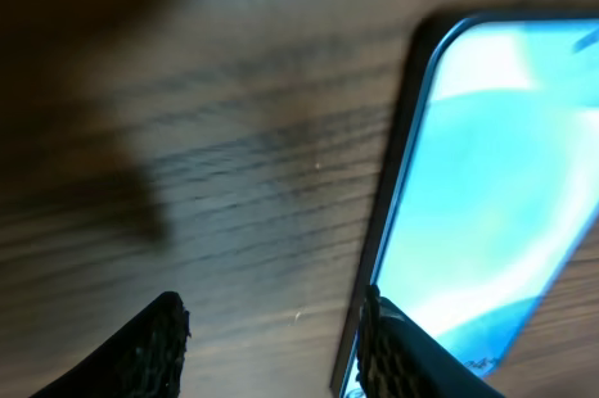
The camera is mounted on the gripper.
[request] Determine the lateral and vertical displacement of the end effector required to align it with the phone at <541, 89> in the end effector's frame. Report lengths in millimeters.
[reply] Move the gripper 64 millimeters to the right and 46 millimeters up.
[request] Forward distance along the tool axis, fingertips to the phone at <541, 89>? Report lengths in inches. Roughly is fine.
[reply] 1 inch.
